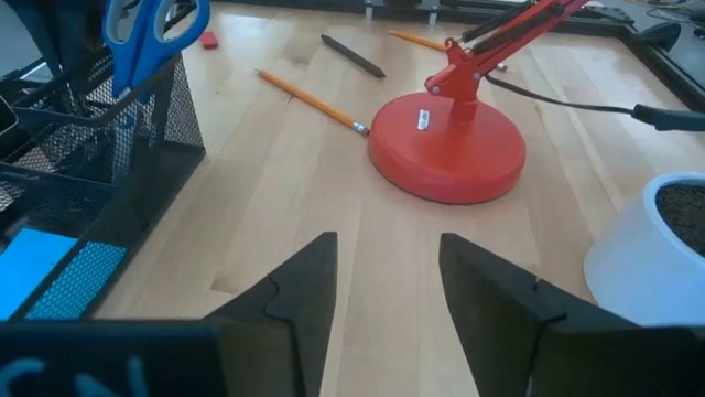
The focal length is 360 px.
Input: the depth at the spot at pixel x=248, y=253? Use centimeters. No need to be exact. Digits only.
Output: 26
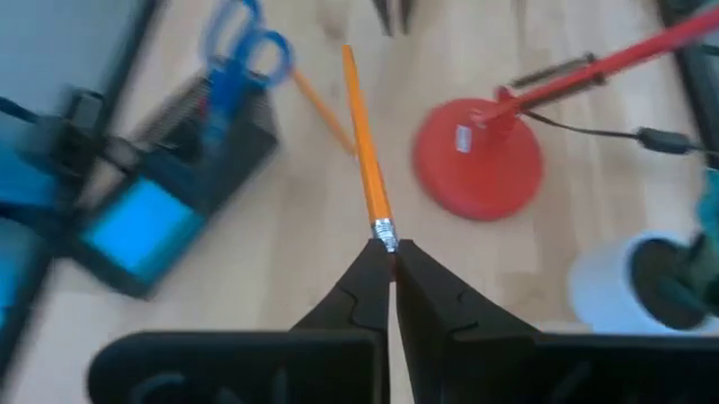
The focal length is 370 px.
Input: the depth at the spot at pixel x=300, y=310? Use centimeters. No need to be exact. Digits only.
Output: 34
